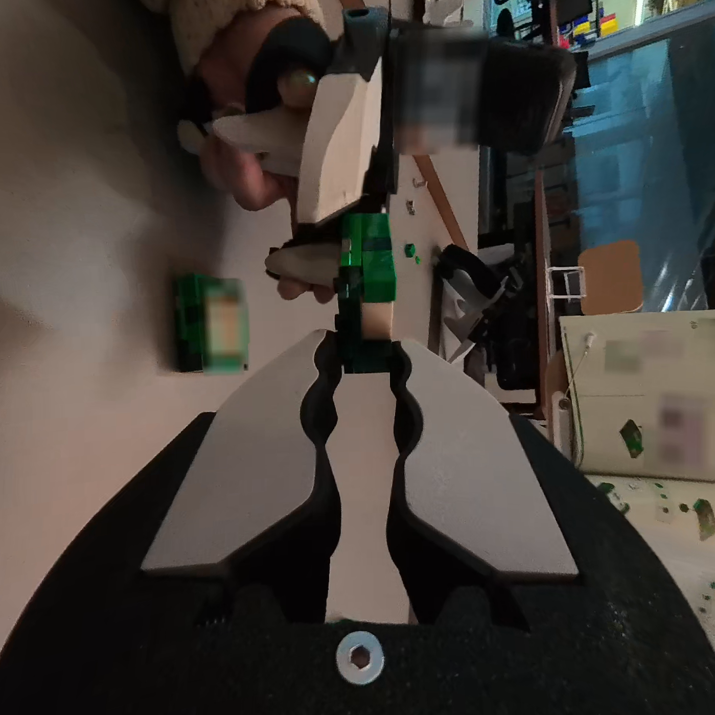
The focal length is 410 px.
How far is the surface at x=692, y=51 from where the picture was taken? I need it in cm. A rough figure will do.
About 436 cm
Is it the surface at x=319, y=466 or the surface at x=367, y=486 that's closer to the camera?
The surface at x=319, y=466
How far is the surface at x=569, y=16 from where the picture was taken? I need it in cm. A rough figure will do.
About 355 cm
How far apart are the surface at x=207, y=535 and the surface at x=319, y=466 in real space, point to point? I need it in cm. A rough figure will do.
About 2 cm
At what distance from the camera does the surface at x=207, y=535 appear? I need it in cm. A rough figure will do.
About 7 cm
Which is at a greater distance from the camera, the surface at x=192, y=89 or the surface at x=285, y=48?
The surface at x=192, y=89
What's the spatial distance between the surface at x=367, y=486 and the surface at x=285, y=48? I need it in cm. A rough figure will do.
About 33 cm
